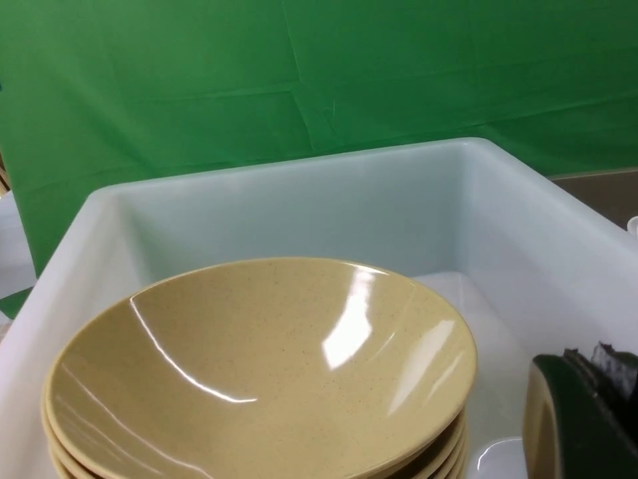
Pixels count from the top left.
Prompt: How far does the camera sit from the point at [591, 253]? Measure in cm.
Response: ~41.5 cm.

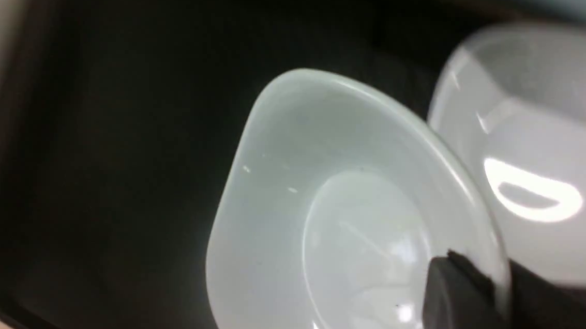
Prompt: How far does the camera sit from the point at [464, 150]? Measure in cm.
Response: ~28.2 cm.

